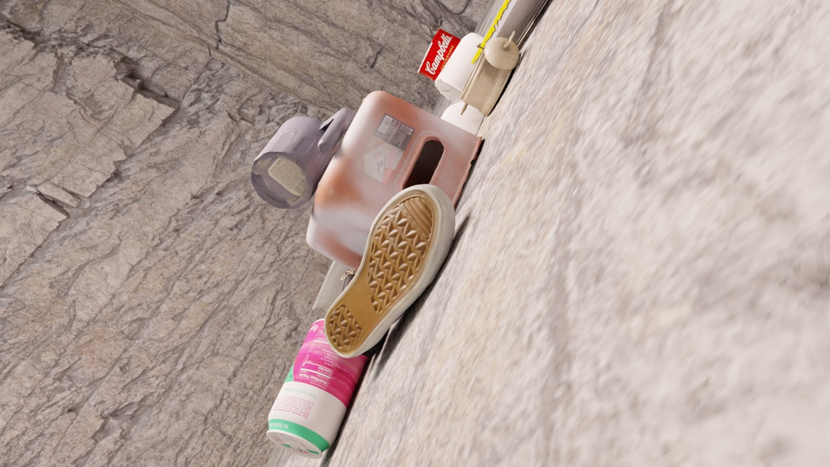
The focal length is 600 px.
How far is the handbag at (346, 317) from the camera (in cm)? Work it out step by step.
Edges: (361, 266), (360, 354)
Physical size ≈ 11.3 cm
Size in pixels = √((361 - 360)² + (354 - 266)²) = 88 px
Depth = focal length · physical size / size in pixels = 600 · 11.3 / 88 = 77.0 cm
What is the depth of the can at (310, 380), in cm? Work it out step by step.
Edges: (324, 319), (267, 437)
Physical size ≈ 17.0 cm
Size in pixels = √((324 - 267)² + (437 - 319)²) = 131 px
Depth = focal length · physical size / size in pixels = 600 · 17.0 / 131 = 77.9 cm
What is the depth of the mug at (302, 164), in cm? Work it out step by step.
Edges: (343, 108), (289, 209)
Physical size ≈ 14.2 cm
Size in pixels = √((343 - 289)² + (209 - 108)²) = 115 px
Depth = focal length · physical size / size in pixels = 600 · 14.2 / 115 = 74.1 cm
